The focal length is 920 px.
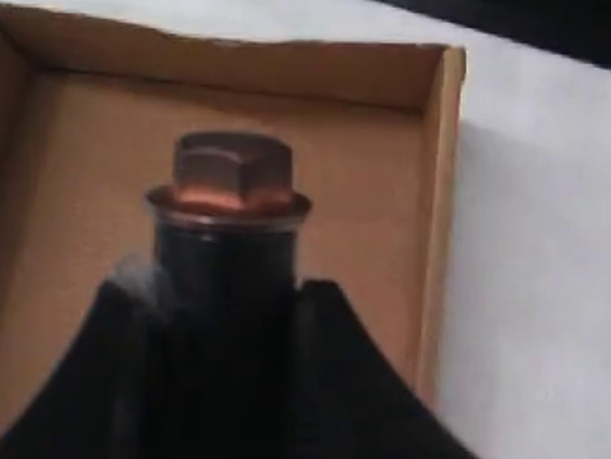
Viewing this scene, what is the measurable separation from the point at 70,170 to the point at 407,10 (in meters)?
0.14

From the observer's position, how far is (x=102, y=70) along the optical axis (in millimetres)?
323

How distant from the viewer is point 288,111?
32.1 centimetres

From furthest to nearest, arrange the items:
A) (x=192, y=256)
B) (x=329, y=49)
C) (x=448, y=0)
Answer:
(x=448, y=0) > (x=329, y=49) > (x=192, y=256)

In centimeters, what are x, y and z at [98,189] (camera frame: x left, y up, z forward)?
(7.2, 1.4, 31.6)

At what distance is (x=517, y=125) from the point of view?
317mm

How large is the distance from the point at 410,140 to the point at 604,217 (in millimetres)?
65

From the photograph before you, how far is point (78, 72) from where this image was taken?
32.9 centimetres

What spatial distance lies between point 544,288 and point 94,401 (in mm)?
231

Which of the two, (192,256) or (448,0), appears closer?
(192,256)

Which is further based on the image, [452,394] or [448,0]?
[448,0]

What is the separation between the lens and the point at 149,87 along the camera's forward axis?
32.6 cm

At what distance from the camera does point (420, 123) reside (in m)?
0.32

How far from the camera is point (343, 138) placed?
1.040 ft

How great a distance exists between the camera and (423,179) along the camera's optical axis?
0.970ft

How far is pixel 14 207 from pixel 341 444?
0.827ft

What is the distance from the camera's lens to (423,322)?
250 millimetres

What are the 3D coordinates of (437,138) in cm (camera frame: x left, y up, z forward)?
(-3.8, 2.7, 26.9)

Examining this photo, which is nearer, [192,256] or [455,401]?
[192,256]

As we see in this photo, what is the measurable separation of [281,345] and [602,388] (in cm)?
20.1

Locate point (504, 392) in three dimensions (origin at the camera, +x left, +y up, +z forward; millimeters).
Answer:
(-59, -48, 292)

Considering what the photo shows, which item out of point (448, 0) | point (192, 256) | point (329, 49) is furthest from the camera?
point (448, 0)

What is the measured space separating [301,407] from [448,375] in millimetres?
198
